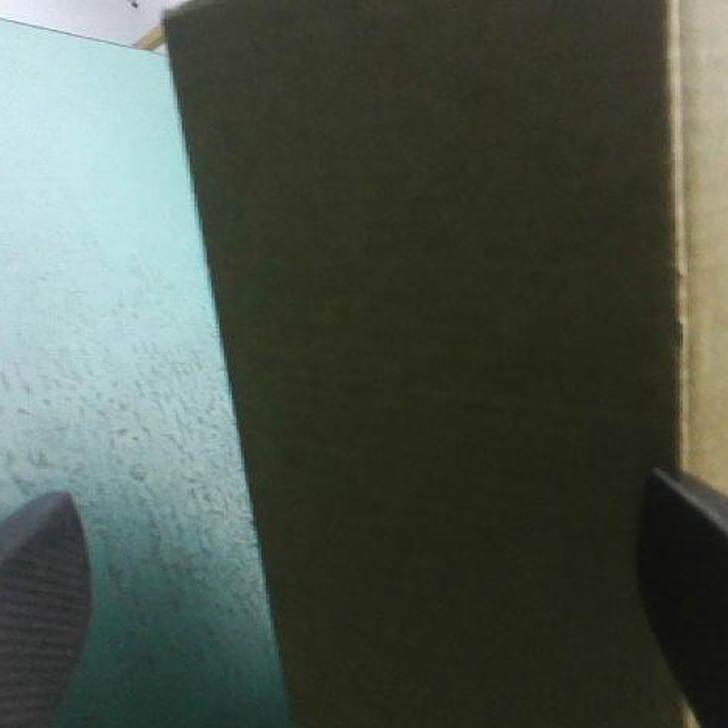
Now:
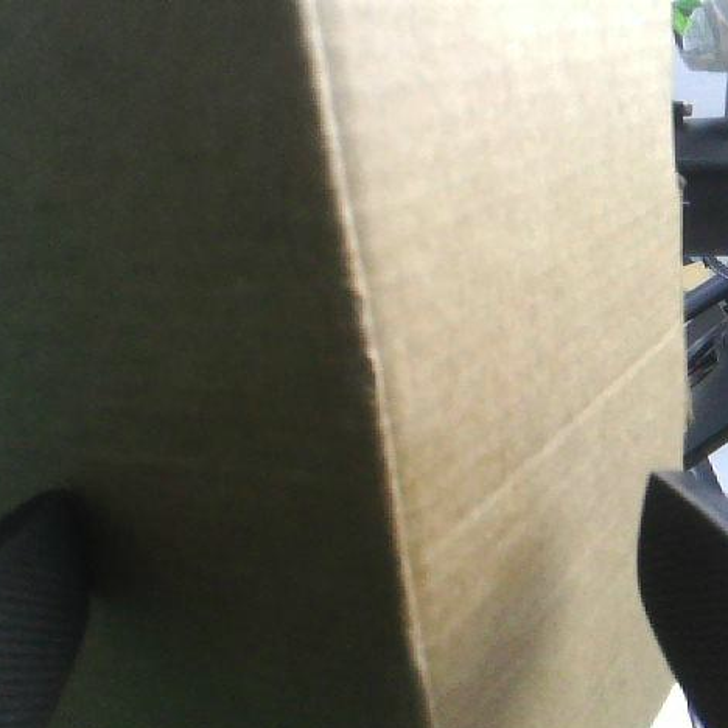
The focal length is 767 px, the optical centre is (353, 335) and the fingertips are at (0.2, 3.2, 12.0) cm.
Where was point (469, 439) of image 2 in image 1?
out of view
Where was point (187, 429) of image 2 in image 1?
[508, 376]
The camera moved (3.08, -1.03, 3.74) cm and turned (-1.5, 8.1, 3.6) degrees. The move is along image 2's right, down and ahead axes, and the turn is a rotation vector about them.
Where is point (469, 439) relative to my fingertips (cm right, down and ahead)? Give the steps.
Same point in image 1: out of view, so can't triangulate
Depth ≈ 10.6 cm
Right of the camera = (x - centre x) × depth / focal length = (469 - 353) × 10.6 / 767 = 1.6 cm
Down from the camera = (y - centre y) × depth / focal length = (439 - 335) × 10.6 / 767 = 1.4 cm
Offset = (right, down, depth) - fingertips = (1.6, 1.4, 10.6) - (0.2, 3.2, 12.0) = (1.4, -1.8, -1.4) cm
Between the fingers? no
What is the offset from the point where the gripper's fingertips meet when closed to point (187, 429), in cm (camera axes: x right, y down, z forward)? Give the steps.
Same point in image 1: (508, 376)
Lens distortion: small
Without the rotation = (508, 376) rotated by (1.5, -8.1, -3.6) degrees = (399, 349)
Disparity in x = 399 - 187 = 212 px
Pixels from centre = 399 - 353 = 46 px
Depth = (focal length × move right - pixels from centre × move ahead) / disparity = (767 × 3.08 - 46 × 3.74) / 212 = (2362.36 - 172.04) / 212 = 2190.32 / 212 = 10.3 cm
Right of the camera = (x - centre x) × depth / focal length = (187 - 353) × 10.3 / 767 = -2.2 cm
Down from the camera = (y - centre y) × depth / focal length = (429 - 335) × 10.3 / 767 = 1.3 cm
Offset = (right, down, depth) - fingertips = (-2.2, 1.3, 10.3) - (0.2, 3.2, 12.0) = (-2.4, -1.9, -1.7) cm
Between the fingers? no
